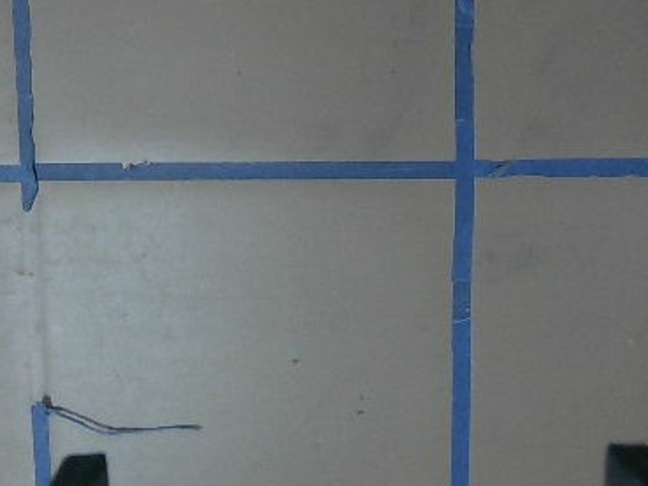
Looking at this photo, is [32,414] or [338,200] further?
[32,414]

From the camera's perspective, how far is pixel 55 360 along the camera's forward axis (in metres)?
0.481

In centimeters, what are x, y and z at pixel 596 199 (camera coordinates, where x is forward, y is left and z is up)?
(44.1, -14.6, 2.4)

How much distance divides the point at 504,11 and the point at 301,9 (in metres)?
0.108

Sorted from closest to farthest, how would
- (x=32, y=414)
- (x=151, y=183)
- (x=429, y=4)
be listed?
(x=429, y=4) < (x=151, y=183) < (x=32, y=414)

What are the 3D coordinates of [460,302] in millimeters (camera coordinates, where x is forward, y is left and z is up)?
(458, -76, -33)

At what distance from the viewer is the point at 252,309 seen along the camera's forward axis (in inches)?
18.37

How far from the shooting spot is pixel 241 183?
0.451m

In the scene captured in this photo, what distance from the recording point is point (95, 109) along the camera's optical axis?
44.7 cm

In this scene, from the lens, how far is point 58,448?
493 millimetres

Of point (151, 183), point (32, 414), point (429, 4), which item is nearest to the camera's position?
point (429, 4)

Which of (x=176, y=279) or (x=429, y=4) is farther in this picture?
(x=176, y=279)

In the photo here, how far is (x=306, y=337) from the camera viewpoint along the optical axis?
468 millimetres

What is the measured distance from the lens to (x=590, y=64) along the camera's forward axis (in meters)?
0.425

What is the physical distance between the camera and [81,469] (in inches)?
5.53

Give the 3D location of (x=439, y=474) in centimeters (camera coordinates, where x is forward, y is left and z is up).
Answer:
(48.1, -6.6, -13.2)

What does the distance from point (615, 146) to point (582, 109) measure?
0.087 feet

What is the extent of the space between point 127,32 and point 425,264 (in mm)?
209

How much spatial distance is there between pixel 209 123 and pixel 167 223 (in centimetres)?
6.2

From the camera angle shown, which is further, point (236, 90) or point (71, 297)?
point (71, 297)

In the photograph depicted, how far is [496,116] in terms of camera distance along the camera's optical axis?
0.434 m

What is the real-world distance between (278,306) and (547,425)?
165 millimetres

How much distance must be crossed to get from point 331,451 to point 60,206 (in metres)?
0.210
